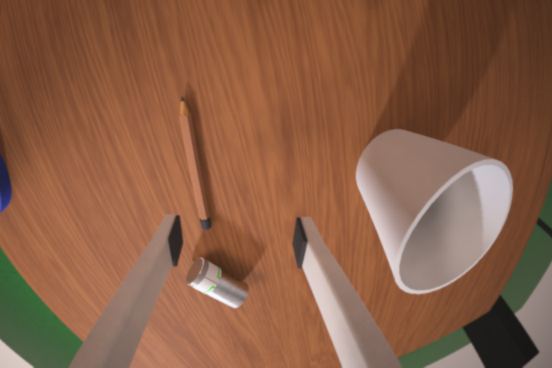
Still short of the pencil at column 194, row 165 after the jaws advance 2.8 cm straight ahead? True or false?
True.
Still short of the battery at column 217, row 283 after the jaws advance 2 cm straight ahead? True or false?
True.
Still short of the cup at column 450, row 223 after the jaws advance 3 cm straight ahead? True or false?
False.
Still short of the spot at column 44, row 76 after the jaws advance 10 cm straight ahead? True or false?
False.
